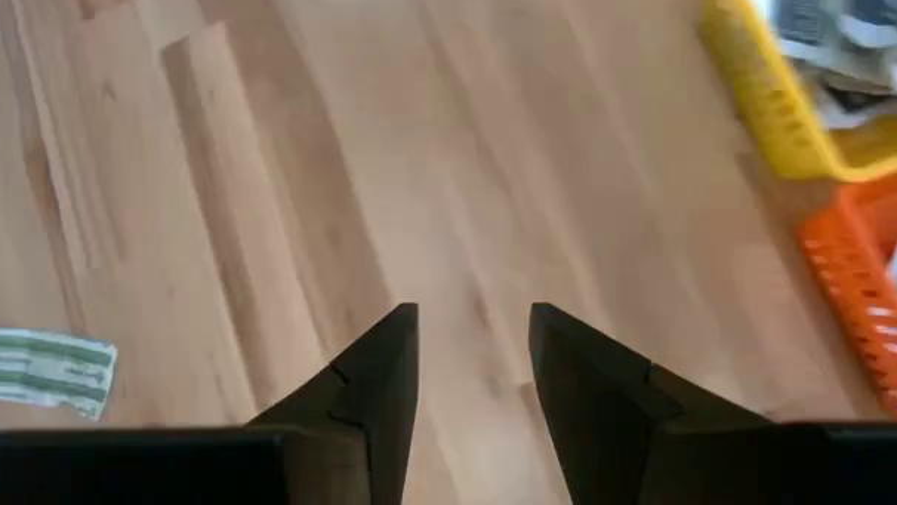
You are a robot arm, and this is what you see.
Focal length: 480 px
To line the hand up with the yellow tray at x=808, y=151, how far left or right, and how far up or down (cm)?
13.1 right and 2.4 up
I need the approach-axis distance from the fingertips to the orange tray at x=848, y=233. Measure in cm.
6.6
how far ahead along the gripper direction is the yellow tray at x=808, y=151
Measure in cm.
8.4
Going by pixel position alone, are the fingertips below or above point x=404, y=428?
above
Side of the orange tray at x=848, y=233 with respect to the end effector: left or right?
right
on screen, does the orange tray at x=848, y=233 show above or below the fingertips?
above
